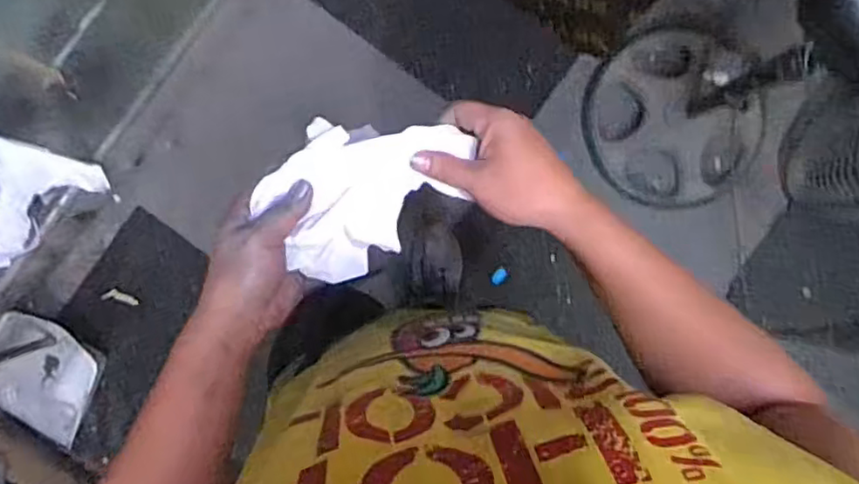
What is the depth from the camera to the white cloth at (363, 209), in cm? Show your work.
Edges: (249, 199), (470, 199)
True span parallel to the image plane ~ 18.4 cm
Span in pixels = 470 - 249 = 221 px
Focal length ~ 650 px
Depth = focal length * true span / span in pixels = 650 * 18.4 / 221 = 54.1 cm
